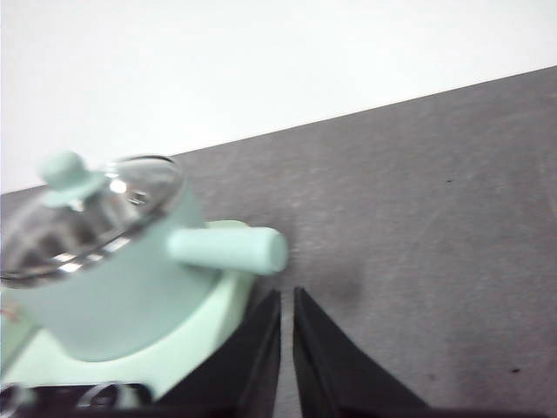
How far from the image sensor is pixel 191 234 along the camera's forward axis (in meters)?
0.281

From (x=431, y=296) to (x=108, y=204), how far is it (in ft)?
0.873

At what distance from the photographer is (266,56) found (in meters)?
0.689

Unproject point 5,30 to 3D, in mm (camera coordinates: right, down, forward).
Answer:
(-519, -330, 722)

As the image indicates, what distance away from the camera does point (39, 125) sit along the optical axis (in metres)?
0.829

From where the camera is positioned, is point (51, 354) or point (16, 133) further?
point (16, 133)

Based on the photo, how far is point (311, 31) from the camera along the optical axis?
655mm

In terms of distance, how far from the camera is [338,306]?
1.136ft

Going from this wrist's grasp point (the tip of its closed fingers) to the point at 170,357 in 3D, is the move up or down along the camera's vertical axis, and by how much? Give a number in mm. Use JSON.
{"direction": "down", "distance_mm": 75}

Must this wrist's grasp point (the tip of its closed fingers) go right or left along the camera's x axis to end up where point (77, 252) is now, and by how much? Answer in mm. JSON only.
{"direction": "left", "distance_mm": 134}

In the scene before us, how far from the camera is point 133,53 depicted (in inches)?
28.35

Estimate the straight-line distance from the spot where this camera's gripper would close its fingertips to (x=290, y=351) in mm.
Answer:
215

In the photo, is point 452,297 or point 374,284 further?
point 374,284

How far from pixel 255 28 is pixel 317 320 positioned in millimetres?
659

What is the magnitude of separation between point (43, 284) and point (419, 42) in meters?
0.622

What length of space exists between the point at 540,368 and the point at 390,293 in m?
0.119

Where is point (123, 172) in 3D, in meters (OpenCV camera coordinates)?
(-0.138, -0.030, 0.335)

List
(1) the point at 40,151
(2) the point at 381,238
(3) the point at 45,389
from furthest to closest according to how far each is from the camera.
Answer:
(1) the point at 40,151 > (2) the point at 381,238 > (3) the point at 45,389

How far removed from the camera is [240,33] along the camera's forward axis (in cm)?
67.4

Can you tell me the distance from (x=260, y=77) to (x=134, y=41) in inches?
9.23

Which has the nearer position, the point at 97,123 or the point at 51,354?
the point at 51,354

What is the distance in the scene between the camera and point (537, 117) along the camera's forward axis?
0.517m

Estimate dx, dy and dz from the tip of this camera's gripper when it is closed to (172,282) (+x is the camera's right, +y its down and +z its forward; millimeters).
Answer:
(-84, 25, 166)

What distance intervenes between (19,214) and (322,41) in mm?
522

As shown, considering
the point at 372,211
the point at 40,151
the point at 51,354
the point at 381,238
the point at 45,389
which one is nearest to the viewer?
the point at 45,389

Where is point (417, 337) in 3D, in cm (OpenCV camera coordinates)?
(9.9, 9.8, 29.7)

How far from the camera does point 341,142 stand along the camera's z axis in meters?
0.629
